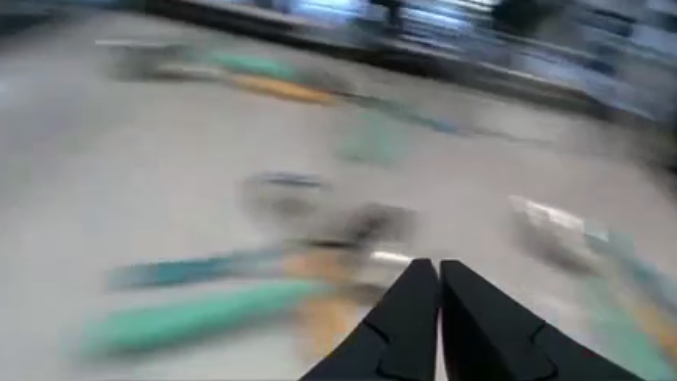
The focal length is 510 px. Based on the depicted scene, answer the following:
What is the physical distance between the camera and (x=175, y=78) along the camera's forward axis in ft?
1.844

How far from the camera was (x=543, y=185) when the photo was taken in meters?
0.495

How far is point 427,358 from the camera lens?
0.063 meters

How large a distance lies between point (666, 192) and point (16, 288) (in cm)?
59.4

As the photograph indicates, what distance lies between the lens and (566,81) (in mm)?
796

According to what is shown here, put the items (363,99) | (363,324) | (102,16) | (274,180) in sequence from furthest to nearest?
1. (102,16)
2. (363,99)
3. (274,180)
4. (363,324)

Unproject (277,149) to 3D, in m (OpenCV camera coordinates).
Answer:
(-0.054, -0.038, 0.468)

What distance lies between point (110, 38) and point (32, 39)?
81 millimetres

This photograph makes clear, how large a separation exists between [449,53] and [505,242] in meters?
0.438

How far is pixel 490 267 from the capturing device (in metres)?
0.362

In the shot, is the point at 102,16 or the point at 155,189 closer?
the point at 155,189

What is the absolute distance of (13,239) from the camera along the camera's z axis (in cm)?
31.5

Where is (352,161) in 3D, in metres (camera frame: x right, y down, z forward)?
(0.014, -0.027, 0.471)

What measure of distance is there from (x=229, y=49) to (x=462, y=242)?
1.424 feet

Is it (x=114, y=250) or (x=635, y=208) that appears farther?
(x=635, y=208)

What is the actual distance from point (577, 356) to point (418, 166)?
16.82 inches

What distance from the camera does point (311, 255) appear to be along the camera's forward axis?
1.127ft

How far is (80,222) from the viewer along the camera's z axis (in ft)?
1.105

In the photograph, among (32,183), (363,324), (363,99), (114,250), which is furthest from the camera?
(363,99)

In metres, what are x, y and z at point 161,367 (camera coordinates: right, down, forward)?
(-0.085, 0.086, 0.253)

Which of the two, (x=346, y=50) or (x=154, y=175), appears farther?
(x=346, y=50)

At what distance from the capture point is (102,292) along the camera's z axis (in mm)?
289

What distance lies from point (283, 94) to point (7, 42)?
286 mm
